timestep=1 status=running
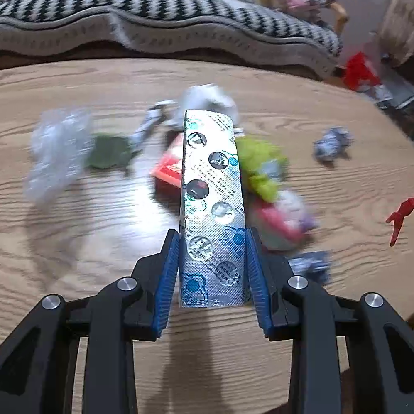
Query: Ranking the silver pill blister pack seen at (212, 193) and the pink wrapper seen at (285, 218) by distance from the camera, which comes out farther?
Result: the pink wrapper
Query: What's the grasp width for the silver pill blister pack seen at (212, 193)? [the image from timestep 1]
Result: 3.2 cm
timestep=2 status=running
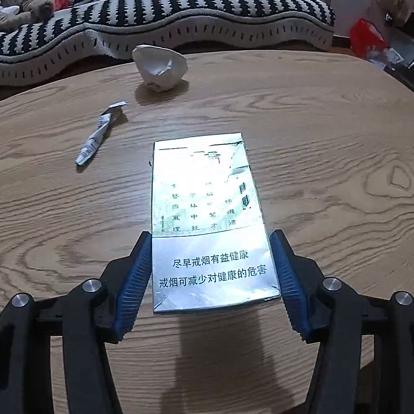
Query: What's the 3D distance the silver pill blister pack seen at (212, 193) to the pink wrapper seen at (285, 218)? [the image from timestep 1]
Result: 11.8 cm
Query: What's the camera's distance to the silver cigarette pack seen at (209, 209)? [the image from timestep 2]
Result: 12.5 cm
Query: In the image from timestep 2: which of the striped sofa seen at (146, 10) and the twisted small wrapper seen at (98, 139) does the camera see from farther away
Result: the striped sofa
